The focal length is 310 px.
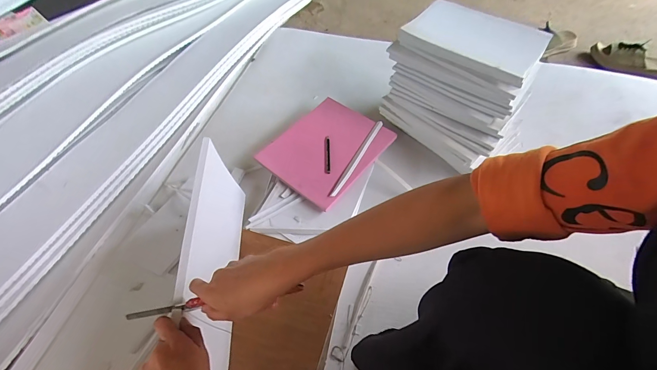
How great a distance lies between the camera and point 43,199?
0.743 m

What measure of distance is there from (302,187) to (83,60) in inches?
31.64

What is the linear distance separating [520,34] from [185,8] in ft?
3.289

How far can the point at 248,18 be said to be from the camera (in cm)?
114.0

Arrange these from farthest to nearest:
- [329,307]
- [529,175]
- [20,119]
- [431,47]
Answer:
1. [20,119]
2. [431,47]
3. [329,307]
4. [529,175]

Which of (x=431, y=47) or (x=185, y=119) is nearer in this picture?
(x=431, y=47)

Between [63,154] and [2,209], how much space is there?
174mm

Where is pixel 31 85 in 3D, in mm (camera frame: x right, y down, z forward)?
(-816, -274, 871)

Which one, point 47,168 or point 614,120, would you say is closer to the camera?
point 47,168

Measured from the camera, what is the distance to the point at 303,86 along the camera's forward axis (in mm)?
1012

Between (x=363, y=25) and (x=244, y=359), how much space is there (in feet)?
4.163

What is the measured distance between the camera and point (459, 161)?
696mm

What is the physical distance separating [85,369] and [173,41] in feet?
3.184

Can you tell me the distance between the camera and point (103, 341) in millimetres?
575

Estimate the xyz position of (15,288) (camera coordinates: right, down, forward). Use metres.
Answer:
(-0.651, 0.215, 0.661)

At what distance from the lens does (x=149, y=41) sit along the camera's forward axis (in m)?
1.029

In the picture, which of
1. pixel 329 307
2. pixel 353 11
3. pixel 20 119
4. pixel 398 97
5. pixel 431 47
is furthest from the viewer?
pixel 353 11

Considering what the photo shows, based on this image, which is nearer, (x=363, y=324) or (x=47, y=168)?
(x=363, y=324)

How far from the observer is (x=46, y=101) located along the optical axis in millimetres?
895

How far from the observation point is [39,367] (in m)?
0.563

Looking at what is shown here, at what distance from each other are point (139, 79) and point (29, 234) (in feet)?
1.623

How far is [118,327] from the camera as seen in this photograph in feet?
1.917

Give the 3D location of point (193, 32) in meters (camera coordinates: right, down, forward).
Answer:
(-0.468, -0.529, 1.089)
